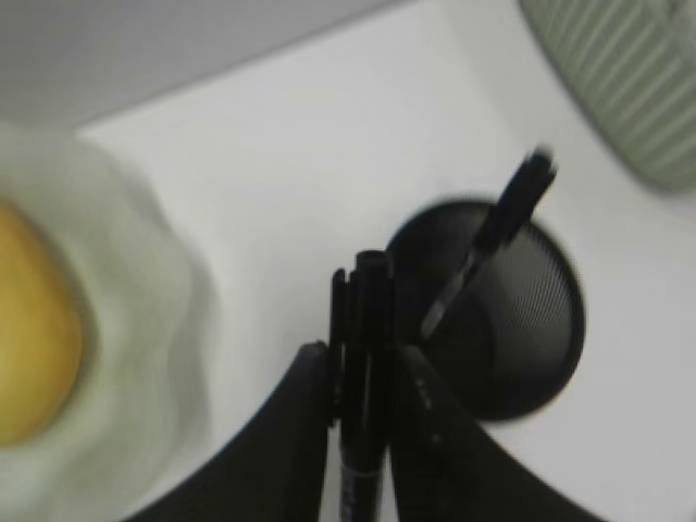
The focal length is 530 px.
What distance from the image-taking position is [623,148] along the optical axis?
316mm

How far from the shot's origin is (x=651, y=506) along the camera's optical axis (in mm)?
291

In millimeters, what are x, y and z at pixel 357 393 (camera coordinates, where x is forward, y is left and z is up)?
(109, -2, -30)

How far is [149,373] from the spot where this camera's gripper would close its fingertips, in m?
0.187

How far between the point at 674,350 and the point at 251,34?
31.2 centimetres

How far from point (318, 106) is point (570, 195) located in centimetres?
17.8

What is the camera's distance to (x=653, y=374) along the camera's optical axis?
319mm

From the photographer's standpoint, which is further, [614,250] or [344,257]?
[614,250]

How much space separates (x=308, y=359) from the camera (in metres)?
0.109

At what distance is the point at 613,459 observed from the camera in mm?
298

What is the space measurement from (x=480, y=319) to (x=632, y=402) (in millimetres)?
152

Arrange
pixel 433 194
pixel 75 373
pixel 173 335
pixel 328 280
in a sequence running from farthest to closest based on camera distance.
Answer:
pixel 433 194 → pixel 328 280 → pixel 173 335 → pixel 75 373

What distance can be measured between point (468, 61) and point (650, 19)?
0.452 ft

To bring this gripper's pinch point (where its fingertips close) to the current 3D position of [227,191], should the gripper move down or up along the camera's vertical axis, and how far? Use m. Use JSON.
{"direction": "up", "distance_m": 0.063}

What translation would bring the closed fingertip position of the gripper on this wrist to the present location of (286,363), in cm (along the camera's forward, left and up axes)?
(17.5, 3.6, -3.5)

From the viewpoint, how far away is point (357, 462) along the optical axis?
4.54 inches

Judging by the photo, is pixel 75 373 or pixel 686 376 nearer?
pixel 75 373

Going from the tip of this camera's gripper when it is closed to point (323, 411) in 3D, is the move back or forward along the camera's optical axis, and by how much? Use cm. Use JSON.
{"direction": "back", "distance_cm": 2.1}

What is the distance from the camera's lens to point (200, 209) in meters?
0.322

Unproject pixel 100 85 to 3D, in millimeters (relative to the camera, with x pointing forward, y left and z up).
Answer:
(280, 129, 82)

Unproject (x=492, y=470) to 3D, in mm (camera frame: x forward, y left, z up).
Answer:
(72, -19, -30)

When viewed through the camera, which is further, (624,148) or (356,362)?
(624,148)

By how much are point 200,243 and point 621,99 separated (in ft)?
0.827

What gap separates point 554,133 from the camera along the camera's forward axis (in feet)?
1.225

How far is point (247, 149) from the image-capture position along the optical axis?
0.341m

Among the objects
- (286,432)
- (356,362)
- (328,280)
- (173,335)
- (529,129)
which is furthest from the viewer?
(529,129)

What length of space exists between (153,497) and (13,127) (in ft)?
0.642
